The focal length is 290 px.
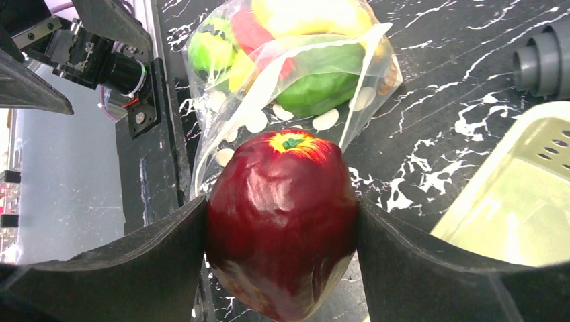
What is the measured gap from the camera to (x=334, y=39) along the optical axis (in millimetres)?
237

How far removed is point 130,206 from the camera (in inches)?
17.85

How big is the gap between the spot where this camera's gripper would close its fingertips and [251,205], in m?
0.041

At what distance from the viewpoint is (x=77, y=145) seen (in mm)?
580

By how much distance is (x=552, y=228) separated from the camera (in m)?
0.205

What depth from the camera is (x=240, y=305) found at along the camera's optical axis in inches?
12.73

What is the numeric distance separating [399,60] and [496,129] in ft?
0.353

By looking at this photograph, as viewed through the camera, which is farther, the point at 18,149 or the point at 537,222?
the point at 18,149

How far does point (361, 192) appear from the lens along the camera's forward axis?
0.920 feet

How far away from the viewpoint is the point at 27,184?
663 millimetres

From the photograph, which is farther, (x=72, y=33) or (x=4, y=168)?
(x=4, y=168)

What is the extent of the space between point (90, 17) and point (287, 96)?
0.190m

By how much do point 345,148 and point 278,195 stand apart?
0.661ft

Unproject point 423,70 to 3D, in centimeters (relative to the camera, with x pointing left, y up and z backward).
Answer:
(-13.0, 8.9, -27.3)

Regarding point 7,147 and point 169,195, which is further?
point 7,147

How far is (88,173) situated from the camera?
1.766 ft

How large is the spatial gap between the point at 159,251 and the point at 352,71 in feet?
0.678

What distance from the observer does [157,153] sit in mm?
451

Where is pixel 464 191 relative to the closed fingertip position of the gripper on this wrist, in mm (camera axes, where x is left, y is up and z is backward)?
(-112, 2, -18)

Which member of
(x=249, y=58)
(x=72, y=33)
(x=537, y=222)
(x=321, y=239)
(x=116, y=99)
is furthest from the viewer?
(x=116, y=99)

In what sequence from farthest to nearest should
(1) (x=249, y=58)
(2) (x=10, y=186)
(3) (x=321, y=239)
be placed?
(2) (x=10, y=186) → (1) (x=249, y=58) → (3) (x=321, y=239)

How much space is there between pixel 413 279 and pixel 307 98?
0.218 metres

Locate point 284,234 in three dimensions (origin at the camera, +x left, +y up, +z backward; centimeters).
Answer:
(0.0, -2.6, -10.6)

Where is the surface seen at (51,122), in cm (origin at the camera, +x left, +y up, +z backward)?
(53.9, 9.6, -66.3)

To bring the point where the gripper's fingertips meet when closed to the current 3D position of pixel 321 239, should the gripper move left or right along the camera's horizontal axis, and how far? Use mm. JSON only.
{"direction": "right", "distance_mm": 22}

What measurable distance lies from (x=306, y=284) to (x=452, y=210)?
0.107 m

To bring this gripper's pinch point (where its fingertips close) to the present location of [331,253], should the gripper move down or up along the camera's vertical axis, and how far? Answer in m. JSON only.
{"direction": "down", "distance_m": 0.018}
